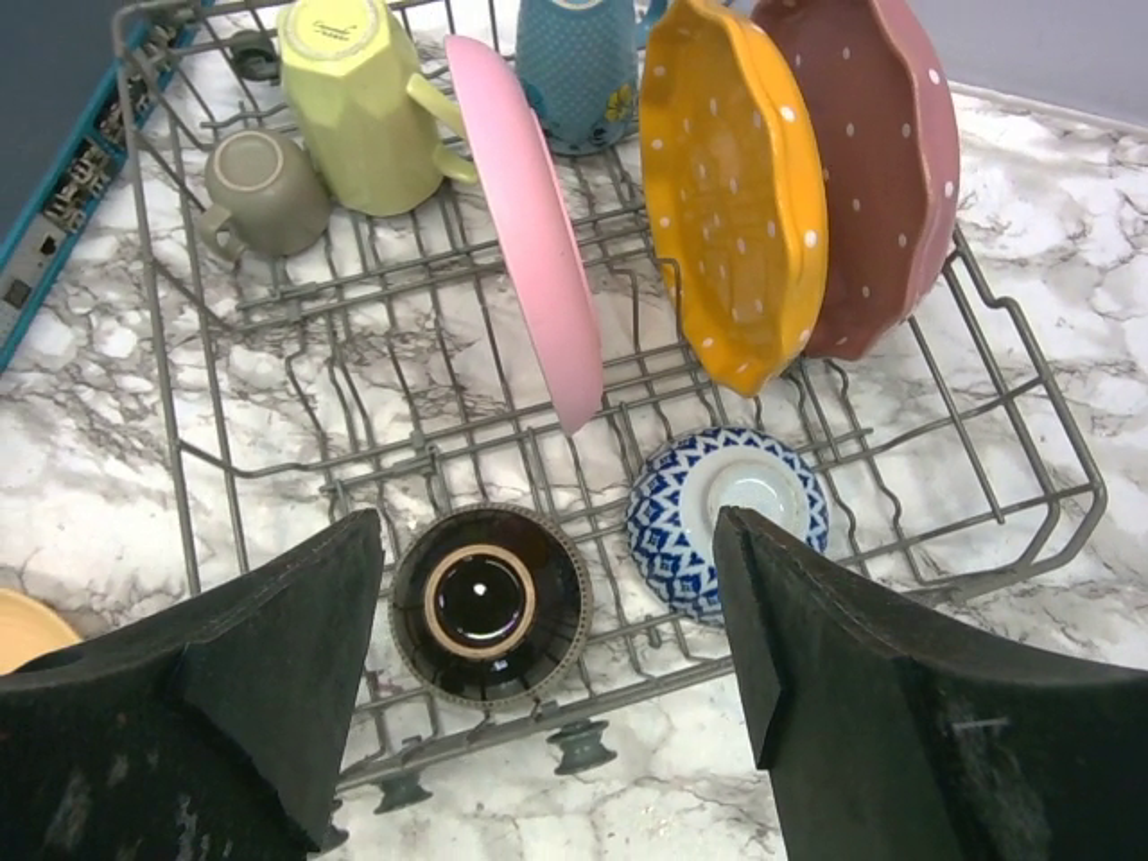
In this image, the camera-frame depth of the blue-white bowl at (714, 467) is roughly 370 mm.
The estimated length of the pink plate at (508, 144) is 166 mm.
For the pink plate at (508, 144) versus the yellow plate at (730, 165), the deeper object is the yellow plate.
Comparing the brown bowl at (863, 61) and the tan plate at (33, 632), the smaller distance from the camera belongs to the brown bowl.
